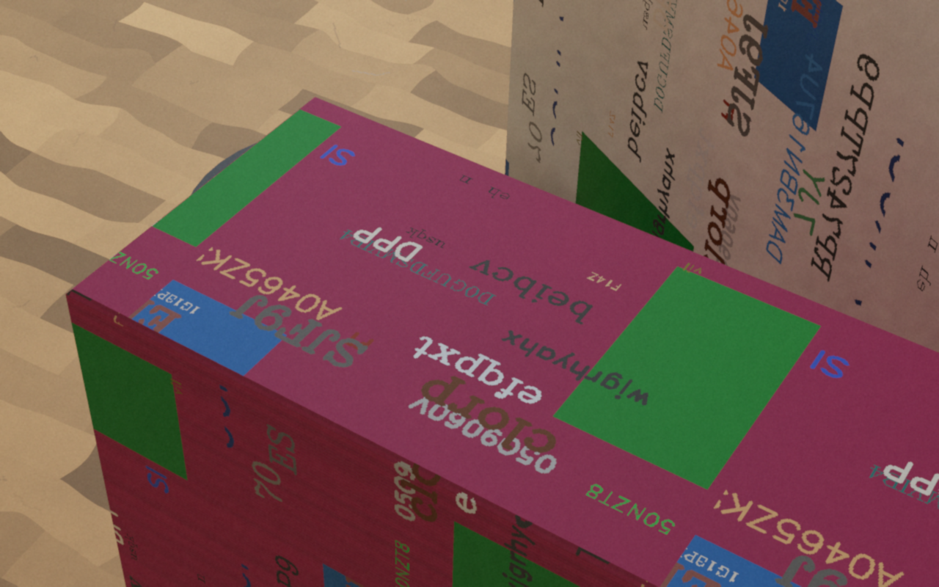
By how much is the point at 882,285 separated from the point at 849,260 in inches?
0.40

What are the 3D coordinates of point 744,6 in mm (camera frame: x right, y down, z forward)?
(57, -59, 318)

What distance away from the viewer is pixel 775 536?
0.19m

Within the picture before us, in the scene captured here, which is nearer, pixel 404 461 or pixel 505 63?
pixel 404 461

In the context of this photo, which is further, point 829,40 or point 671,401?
point 829,40

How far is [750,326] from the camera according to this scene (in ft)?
0.72

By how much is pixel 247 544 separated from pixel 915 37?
0.15m

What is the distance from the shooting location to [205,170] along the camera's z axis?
54.2 cm

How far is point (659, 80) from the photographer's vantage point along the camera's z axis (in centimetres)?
35.8

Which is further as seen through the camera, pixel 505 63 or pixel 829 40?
pixel 505 63

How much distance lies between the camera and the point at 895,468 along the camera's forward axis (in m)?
0.20

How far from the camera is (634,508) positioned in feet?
0.64

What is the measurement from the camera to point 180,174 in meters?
0.54

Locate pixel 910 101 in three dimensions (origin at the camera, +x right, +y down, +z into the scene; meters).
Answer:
(0.080, -0.035, 0.281)

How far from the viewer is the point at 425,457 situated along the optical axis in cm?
20.1

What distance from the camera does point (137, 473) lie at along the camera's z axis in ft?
0.80

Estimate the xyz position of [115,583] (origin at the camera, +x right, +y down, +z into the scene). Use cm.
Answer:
(-9.4, 7.7, 41.0)

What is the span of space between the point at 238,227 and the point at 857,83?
0.418ft

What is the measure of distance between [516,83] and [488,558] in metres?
0.24

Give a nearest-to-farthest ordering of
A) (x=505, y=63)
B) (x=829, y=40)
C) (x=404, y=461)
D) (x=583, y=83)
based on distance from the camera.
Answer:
(x=404, y=461) → (x=829, y=40) → (x=583, y=83) → (x=505, y=63)

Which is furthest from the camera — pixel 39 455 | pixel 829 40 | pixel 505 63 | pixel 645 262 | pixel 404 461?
pixel 505 63

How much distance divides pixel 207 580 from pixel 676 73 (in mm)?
165

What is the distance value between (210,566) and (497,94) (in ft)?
1.17
